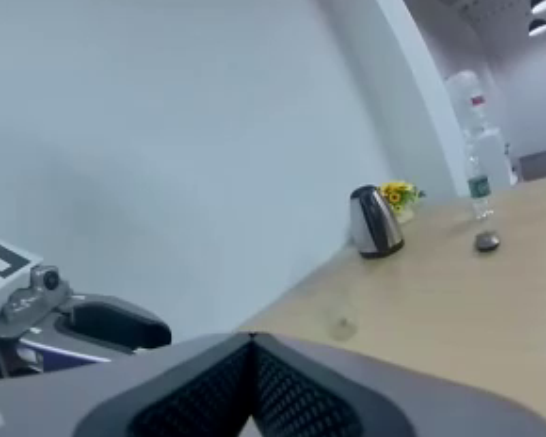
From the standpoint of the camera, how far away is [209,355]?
0.095 m

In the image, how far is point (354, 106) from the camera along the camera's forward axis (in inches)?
52.78

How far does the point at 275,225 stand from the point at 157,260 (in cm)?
40.5

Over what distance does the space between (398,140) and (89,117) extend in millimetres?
1477

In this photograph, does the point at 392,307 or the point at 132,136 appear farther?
the point at 132,136

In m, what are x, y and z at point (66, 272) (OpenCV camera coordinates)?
(-0.470, 0.130, 0.559)

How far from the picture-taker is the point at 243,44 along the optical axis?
37.84 inches

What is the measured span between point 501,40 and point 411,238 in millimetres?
6265

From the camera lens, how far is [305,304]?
793 millimetres

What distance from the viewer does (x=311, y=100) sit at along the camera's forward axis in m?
1.147

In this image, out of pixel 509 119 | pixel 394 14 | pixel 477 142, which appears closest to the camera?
pixel 394 14

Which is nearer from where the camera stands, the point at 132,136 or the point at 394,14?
the point at 132,136

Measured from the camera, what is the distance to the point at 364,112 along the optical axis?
4.558 ft

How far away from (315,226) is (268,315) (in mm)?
391

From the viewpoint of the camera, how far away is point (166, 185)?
73.5cm

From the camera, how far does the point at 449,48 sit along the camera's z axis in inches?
132.99

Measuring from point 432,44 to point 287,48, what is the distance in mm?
3146

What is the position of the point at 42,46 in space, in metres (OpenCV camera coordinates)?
(-0.611, -0.452, 0.541)

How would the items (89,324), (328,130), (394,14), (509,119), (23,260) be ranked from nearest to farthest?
(23,260)
(89,324)
(328,130)
(394,14)
(509,119)

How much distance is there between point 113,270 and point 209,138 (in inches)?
18.41

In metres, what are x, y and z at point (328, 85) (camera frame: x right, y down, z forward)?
(0.265, -0.616, 1.235)

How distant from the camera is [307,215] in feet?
3.410

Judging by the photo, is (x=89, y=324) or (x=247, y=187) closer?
(x=89, y=324)
